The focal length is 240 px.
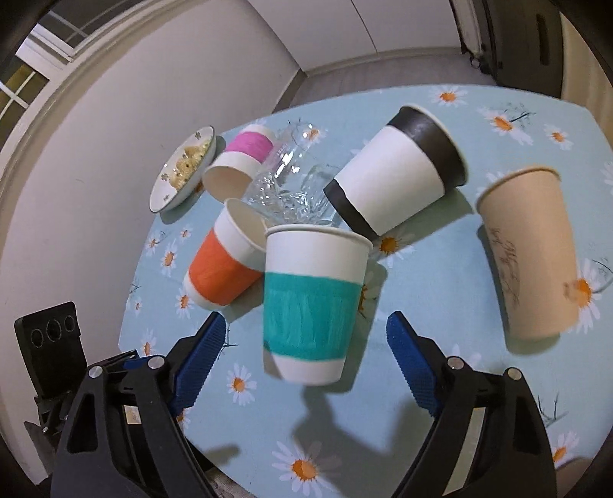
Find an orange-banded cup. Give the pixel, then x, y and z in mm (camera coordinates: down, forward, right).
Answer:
(224, 261), at (5, 176, -61)

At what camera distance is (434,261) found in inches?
5.96

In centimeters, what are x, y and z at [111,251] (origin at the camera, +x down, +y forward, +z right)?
(-1.1, 54.3, -58.9)

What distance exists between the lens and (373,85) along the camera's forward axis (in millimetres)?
909

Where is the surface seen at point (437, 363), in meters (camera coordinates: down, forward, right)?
(0.040, 0.069, 0.049)

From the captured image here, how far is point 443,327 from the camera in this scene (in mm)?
133

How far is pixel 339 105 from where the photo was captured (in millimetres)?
269

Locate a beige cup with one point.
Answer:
(532, 252)

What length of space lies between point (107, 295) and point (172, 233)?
446mm

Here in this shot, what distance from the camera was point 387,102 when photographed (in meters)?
0.229

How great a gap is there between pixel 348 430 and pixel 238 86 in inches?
47.80

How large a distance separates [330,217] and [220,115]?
916 millimetres

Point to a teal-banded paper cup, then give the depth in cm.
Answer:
[312, 306], 12.1 cm

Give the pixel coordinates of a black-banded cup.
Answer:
(402, 168)

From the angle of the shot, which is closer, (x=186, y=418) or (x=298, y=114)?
(x=186, y=418)

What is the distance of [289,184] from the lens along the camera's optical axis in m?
0.169

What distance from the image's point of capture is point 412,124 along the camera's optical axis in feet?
0.392

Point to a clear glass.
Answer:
(290,179)

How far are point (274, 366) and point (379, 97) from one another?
1.023ft

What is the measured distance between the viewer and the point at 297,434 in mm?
150

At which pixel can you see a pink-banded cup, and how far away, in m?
[240,161], 0.219 m

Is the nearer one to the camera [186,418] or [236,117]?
[186,418]

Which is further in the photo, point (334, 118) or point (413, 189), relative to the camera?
point (334, 118)
